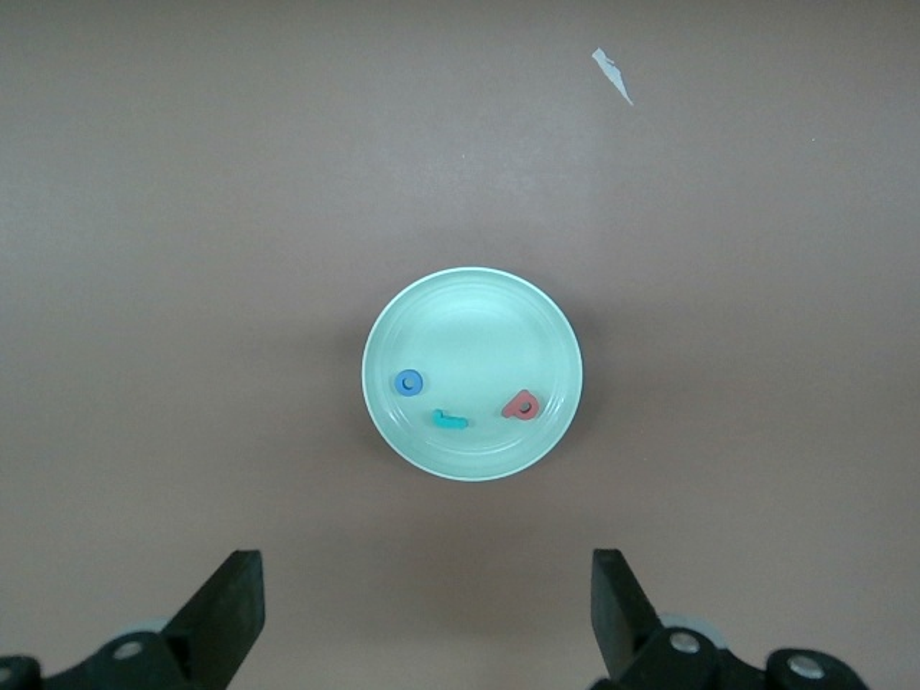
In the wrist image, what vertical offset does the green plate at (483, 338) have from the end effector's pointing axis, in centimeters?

Looks like 4.3 cm up.

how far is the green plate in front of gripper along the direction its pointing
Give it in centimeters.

The green plate is 35.5 cm ahead.

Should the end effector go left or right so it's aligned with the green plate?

Right, that's it.

